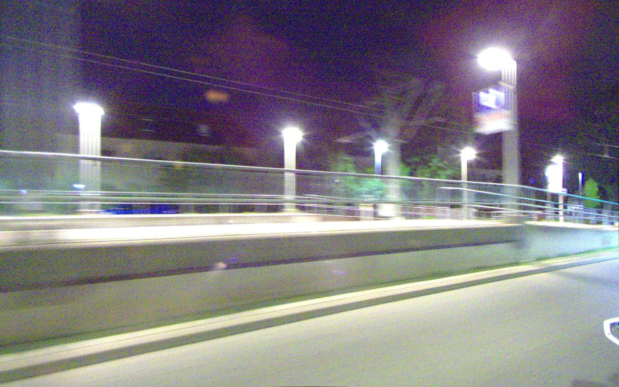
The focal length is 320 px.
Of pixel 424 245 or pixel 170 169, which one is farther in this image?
pixel 170 169

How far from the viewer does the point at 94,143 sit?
2355cm

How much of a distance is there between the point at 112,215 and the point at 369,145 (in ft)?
99.5

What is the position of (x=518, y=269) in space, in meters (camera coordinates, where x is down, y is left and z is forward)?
(1.46, -4.29, 6.59)

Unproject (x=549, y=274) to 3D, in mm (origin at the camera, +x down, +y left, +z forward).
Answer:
(1521, -4777, 6370)

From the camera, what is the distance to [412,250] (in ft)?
19.1

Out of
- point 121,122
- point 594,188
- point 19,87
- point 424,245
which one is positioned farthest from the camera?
point 594,188

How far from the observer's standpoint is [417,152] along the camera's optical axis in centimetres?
2883

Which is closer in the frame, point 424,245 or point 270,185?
point 424,245

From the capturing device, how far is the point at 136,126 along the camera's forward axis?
25.8 meters

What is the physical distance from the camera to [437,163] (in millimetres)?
28501

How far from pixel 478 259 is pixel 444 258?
3.54 feet

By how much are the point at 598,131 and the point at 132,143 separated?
45.8 meters

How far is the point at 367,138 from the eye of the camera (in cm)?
3706

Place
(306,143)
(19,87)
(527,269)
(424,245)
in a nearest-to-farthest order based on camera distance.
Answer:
1. (19,87)
2. (424,245)
3. (527,269)
4. (306,143)

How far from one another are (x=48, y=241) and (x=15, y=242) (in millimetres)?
239

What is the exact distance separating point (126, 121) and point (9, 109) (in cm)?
2583

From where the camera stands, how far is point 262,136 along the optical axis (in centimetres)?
2293

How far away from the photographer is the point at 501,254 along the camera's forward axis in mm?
7299

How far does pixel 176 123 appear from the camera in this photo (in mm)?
28095

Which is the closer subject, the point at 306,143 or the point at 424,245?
the point at 424,245

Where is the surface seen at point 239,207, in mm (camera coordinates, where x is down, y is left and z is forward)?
(737, 4801, 21083)

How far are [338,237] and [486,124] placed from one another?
19.1 ft
